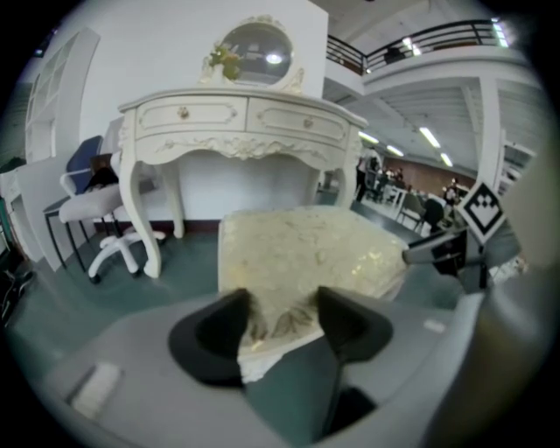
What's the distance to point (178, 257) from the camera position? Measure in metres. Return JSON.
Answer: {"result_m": 0.618}
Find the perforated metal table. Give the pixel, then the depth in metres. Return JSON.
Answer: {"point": null, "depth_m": null}
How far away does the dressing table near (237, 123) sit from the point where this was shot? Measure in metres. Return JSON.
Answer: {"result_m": 0.344}
